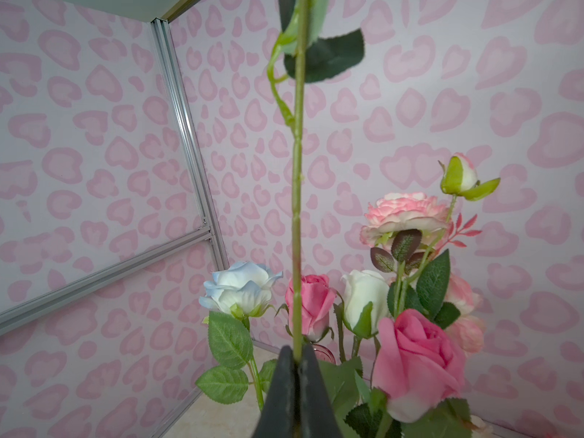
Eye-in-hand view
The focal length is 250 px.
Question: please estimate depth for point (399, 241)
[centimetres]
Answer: About 21.8 cm from the camera.

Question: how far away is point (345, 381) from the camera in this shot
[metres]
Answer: I'd estimate 0.217 m.

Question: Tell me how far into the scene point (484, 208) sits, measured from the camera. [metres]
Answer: Roughly 0.420 m from the viewpoint.

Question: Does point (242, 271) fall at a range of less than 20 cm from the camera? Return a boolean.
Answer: False

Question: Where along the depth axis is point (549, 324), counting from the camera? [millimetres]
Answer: Maybe 411 mm.

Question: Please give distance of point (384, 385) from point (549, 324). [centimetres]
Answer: That's roughly 47.6 cm.

